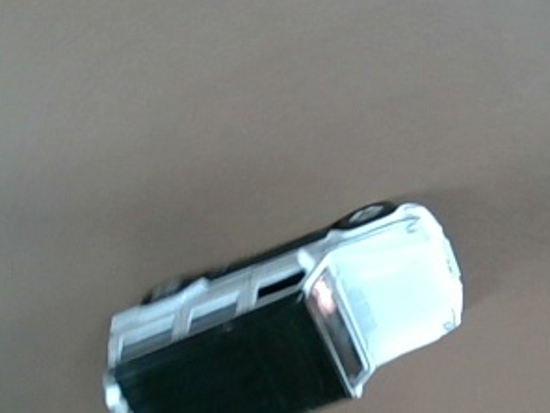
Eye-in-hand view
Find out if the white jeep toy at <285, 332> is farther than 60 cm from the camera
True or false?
false
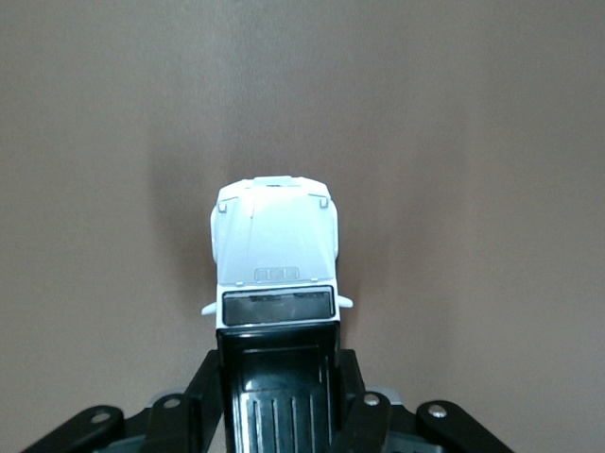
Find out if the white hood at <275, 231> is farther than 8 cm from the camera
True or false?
true
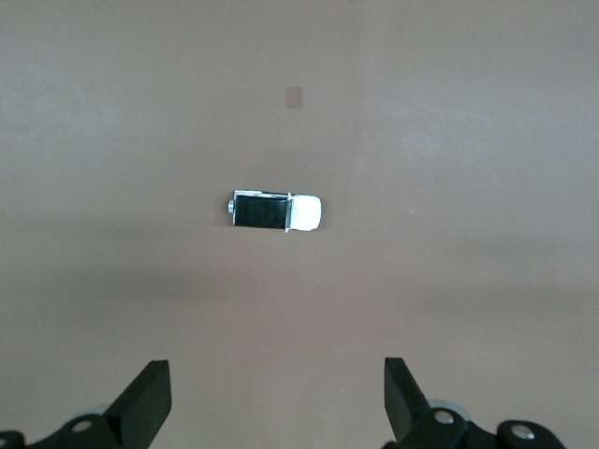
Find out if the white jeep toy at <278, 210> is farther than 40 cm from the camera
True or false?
true
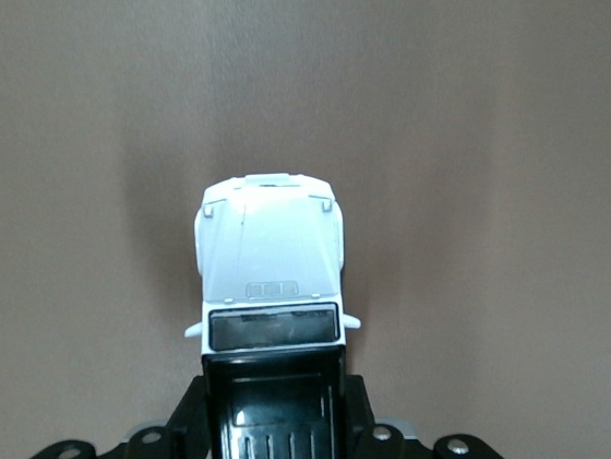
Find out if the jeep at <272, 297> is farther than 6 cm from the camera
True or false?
true
